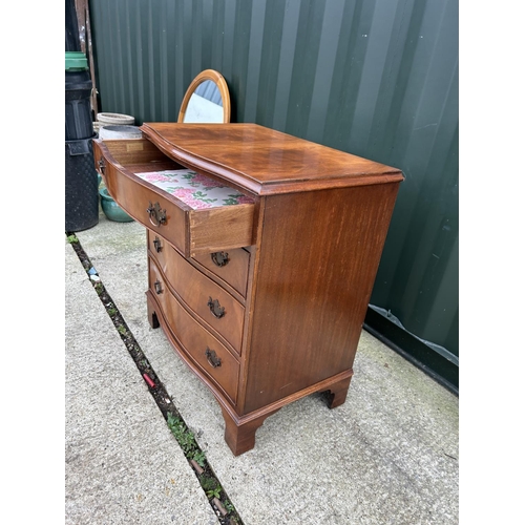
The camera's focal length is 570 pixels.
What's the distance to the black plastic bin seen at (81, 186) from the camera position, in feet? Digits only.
8.6
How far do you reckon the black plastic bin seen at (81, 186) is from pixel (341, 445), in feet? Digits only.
5.5
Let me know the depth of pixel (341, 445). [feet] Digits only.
5.6
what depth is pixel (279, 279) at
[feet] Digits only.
4.7
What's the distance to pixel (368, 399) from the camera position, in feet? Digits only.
6.1
